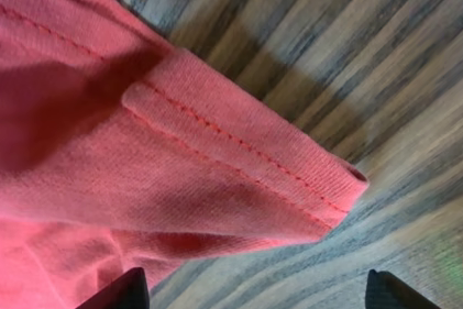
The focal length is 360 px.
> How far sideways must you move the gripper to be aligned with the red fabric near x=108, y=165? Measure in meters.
Left by 0.028 m.
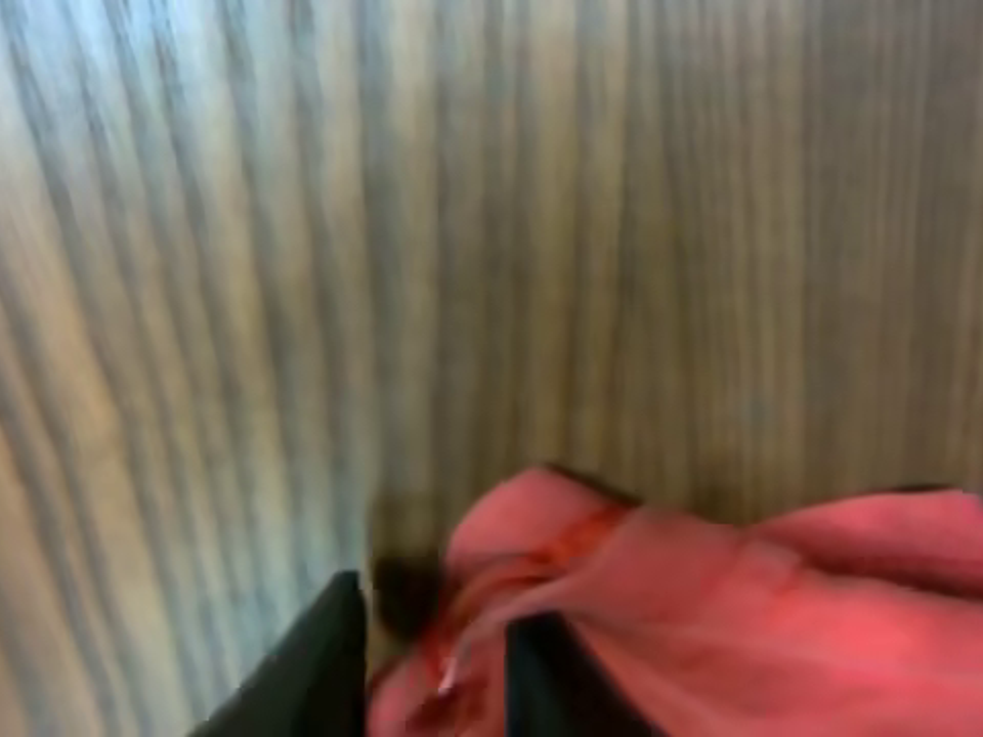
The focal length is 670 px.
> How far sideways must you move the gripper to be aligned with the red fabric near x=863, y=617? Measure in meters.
Right by 0.055 m.
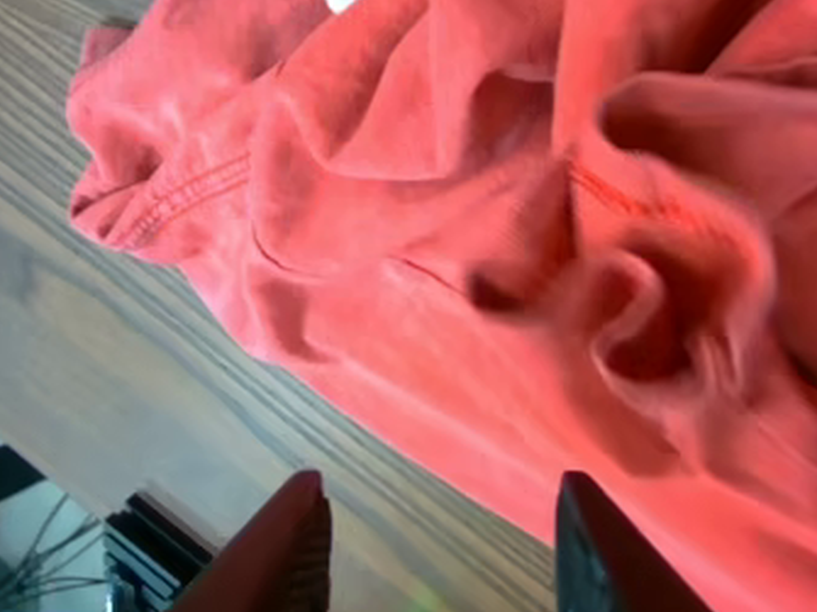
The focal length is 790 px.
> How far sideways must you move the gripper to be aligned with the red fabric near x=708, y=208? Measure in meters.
Right by 0.048 m.
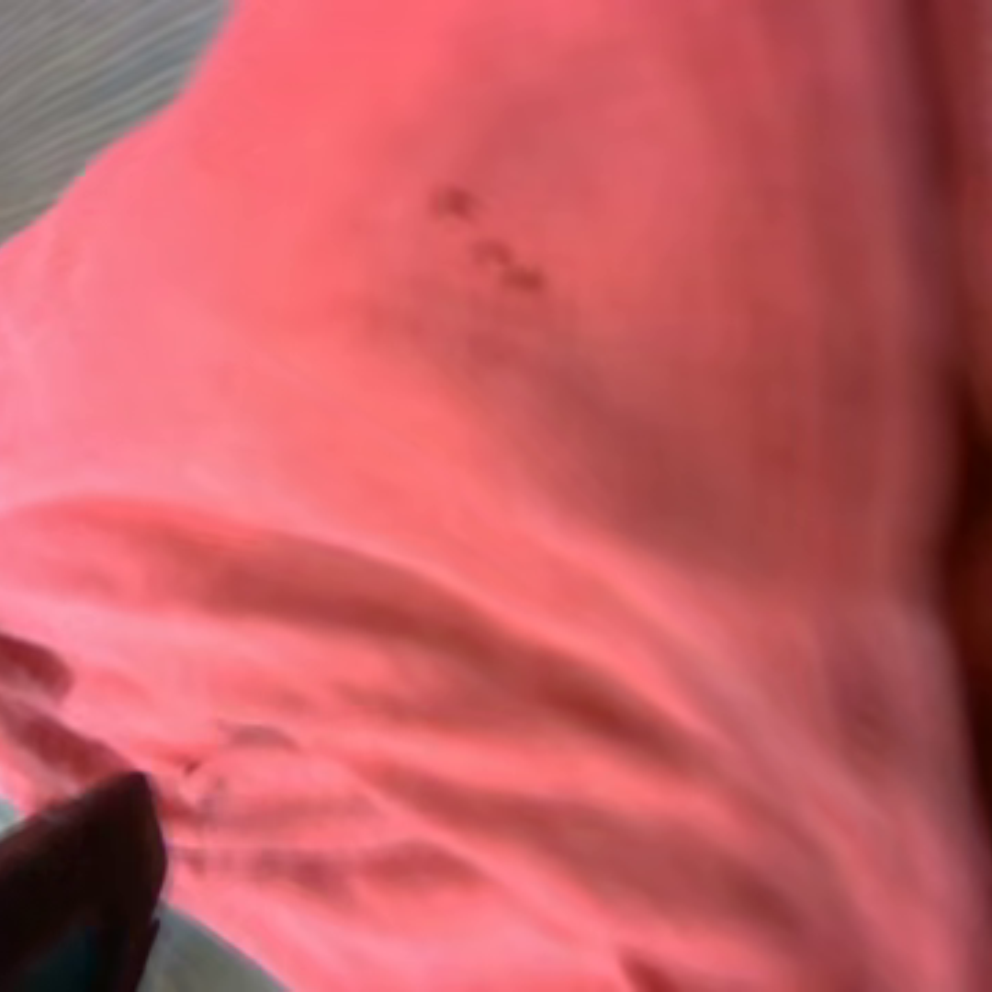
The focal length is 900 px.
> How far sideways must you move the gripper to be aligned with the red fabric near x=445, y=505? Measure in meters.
Left by 0.025 m.
